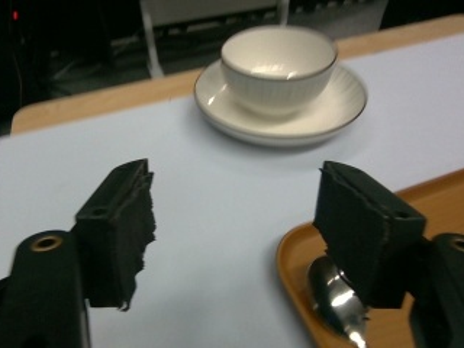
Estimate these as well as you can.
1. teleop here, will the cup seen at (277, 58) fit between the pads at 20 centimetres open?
yep
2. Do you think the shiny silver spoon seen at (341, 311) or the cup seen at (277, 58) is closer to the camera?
the shiny silver spoon
